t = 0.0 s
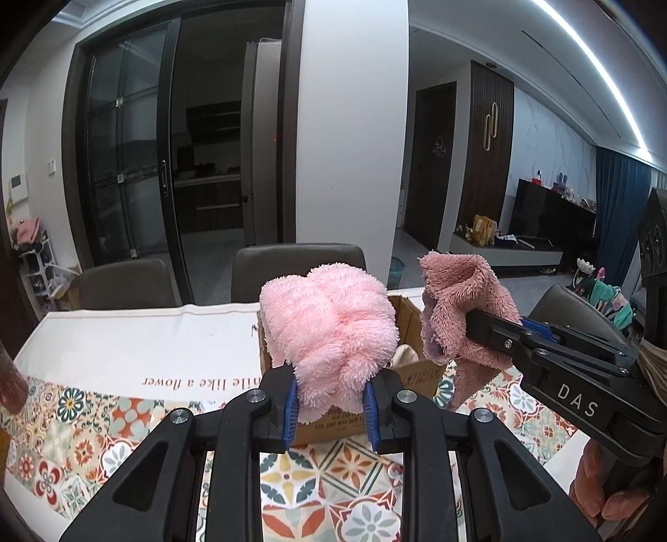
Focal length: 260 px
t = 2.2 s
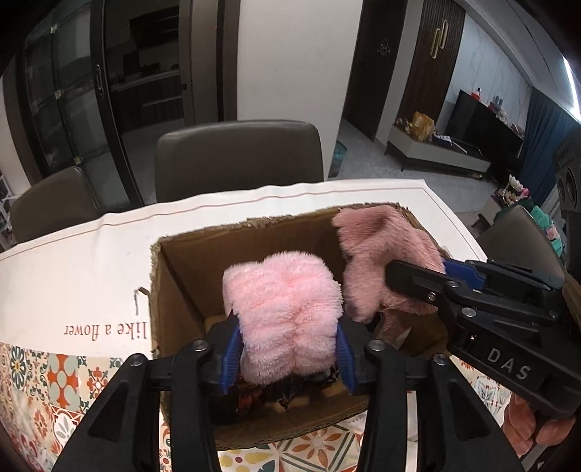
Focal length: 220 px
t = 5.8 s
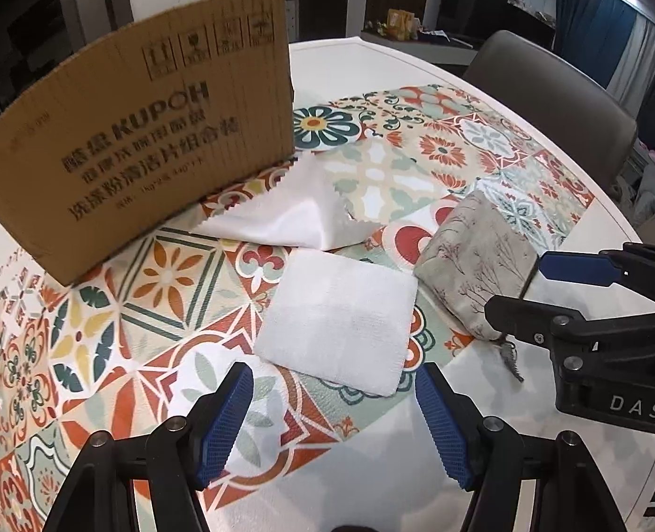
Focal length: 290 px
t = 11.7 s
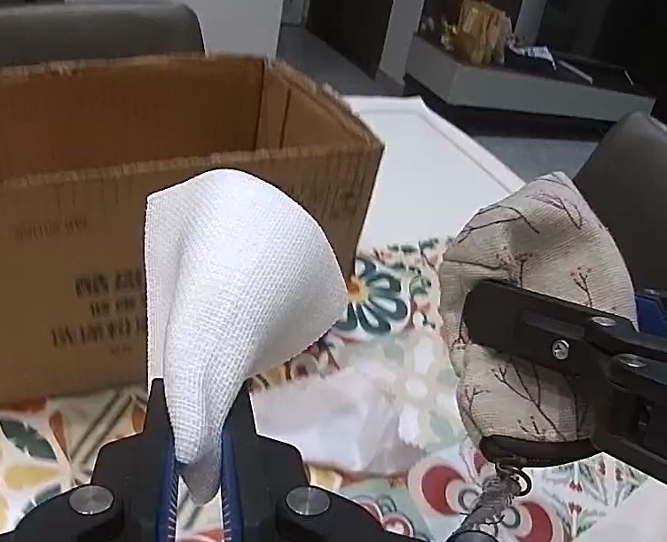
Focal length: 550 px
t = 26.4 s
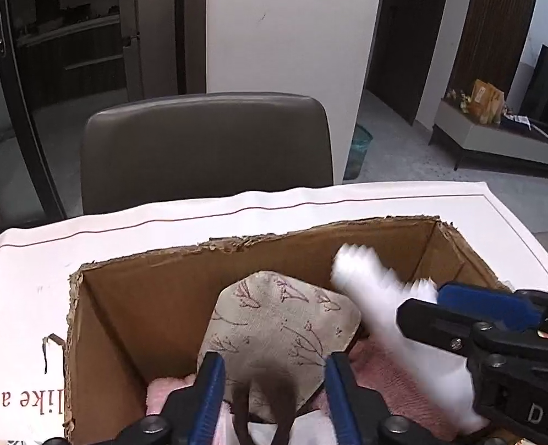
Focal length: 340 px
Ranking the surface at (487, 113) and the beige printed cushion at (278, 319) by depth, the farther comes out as the surface at (487, 113).
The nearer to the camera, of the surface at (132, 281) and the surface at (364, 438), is the surface at (364, 438).
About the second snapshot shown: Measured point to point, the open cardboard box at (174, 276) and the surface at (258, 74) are 108.2cm apart.
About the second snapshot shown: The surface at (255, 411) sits 18.8cm from the camera.
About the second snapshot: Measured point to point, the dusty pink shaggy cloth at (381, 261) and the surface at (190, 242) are 13.4cm apart.
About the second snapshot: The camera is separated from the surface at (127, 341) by 22.4cm.
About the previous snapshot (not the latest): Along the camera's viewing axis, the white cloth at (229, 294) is 11.7cm out.
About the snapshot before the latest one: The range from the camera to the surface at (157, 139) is 36.3cm.
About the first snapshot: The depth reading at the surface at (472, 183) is 218.5cm.
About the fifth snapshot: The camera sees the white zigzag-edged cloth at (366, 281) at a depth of 17.6cm.
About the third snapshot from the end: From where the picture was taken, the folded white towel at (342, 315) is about 16.2cm away.
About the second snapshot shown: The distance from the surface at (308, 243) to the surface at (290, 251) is 1.8cm.
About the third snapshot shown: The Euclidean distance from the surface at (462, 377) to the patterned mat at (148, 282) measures 21.5cm.
